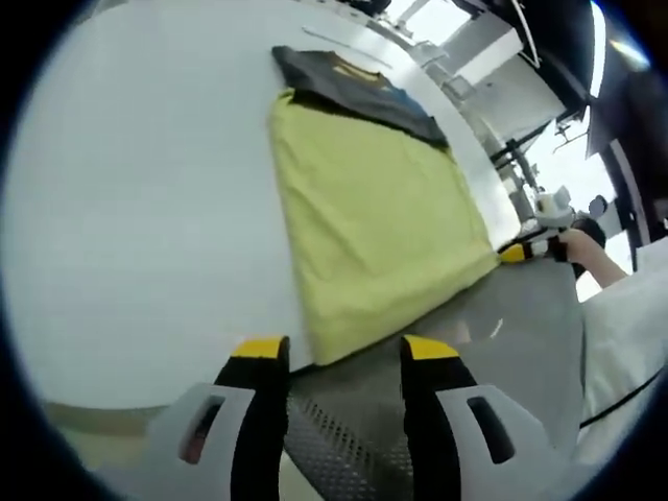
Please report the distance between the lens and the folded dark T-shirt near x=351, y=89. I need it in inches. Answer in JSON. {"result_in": 10.3}
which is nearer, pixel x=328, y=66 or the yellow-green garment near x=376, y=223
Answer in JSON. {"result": "yellow-green garment near x=376, y=223"}
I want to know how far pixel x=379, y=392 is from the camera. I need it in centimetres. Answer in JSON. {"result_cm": 13.9}
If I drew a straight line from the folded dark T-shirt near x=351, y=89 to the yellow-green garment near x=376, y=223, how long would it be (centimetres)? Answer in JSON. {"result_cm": 21.8}
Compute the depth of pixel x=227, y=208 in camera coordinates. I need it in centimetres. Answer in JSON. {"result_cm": 12.7}
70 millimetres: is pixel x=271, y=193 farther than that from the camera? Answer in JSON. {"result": true}
